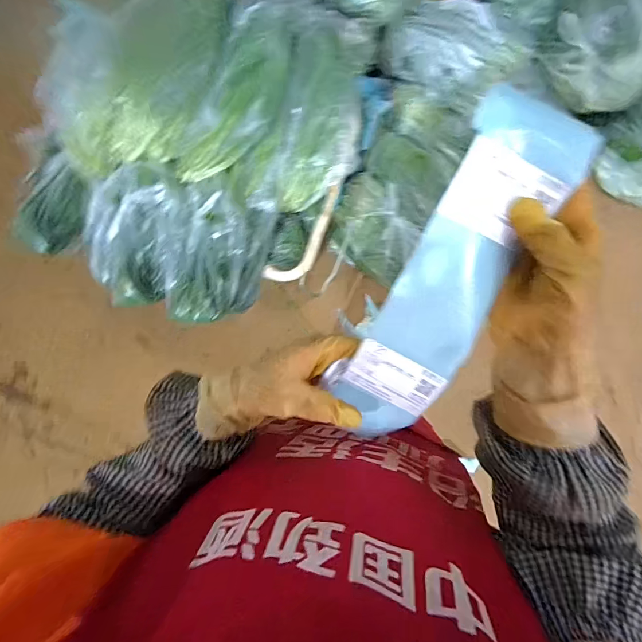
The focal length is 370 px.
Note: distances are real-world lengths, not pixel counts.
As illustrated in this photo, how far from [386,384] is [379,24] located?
1258mm

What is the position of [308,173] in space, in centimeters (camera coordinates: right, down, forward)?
(-3.2, -38.0, 94.4)

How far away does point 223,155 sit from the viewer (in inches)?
35.41

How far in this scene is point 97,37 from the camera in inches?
31.30

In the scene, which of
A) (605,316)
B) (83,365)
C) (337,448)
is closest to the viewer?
(337,448)

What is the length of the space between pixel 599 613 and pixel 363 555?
0.160m

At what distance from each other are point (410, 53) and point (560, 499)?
123.0cm

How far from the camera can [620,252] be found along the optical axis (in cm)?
128.2

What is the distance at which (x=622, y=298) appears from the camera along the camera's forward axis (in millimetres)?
1264

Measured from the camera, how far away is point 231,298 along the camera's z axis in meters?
0.848

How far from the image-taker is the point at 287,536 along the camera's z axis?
0.214 metres

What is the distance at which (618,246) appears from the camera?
1.283m

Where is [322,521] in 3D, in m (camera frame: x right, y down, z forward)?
(0.001, 0.124, 0.227)

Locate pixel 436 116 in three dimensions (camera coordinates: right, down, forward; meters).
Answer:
(0.349, -0.619, 1.106)

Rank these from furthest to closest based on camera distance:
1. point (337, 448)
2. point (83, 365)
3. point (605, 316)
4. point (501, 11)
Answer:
1. point (83, 365)
2. point (605, 316)
3. point (501, 11)
4. point (337, 448)

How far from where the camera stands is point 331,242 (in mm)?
1206

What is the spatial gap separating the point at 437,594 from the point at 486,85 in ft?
4.251

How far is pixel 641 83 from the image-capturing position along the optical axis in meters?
1.122

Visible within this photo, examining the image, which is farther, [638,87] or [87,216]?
[638,87]

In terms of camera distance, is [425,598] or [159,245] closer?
[425,598]

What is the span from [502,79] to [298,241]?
78.1cm

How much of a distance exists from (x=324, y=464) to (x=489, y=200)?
0.754 feet

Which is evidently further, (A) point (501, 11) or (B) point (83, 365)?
(B) point (83, 365)
